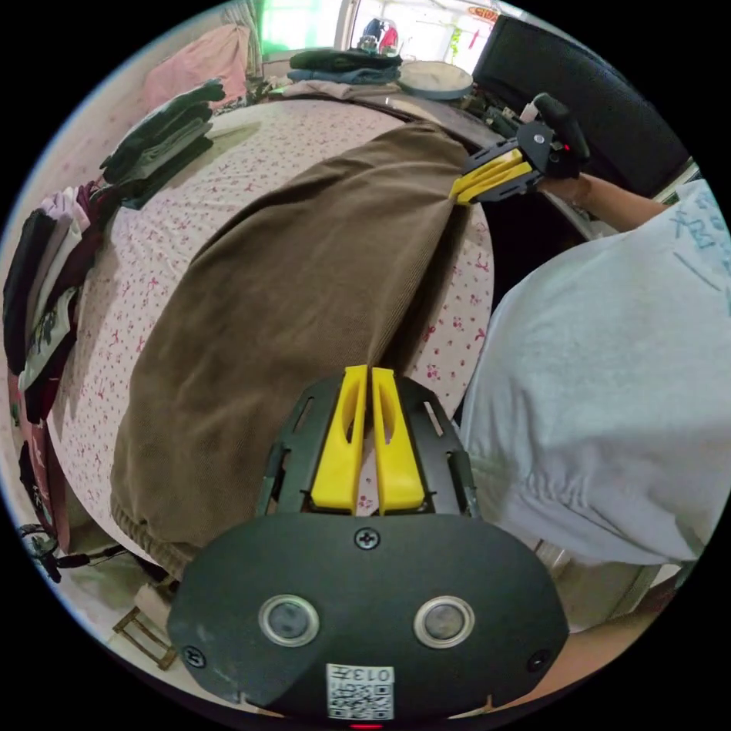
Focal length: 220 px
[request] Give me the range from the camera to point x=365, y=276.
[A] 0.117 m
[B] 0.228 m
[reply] B
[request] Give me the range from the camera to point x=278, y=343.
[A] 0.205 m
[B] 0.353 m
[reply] A
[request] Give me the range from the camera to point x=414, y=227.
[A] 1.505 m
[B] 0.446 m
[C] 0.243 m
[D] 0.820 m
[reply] C
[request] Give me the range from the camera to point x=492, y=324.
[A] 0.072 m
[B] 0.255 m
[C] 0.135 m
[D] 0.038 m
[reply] B
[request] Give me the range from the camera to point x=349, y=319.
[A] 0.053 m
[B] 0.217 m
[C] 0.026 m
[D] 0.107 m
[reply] B
